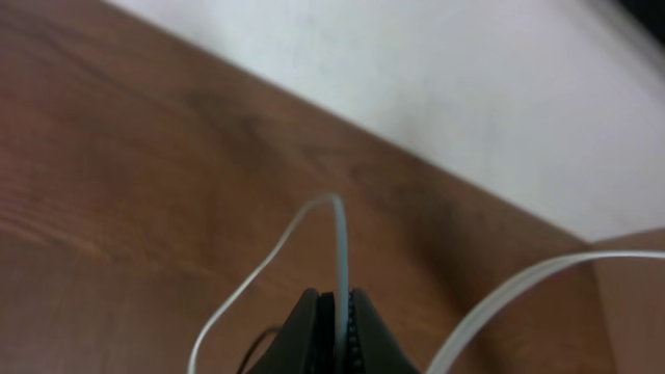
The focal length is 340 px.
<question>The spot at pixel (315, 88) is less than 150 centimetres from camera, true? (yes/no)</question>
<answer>yes</answer>
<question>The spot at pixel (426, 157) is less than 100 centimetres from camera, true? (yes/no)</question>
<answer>yes</answer>
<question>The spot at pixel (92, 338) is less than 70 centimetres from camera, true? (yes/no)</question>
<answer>yes</answer>
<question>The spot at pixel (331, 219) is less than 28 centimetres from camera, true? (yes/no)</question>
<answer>no</answer>
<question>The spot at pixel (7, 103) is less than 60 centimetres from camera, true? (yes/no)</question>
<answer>yes</answer>
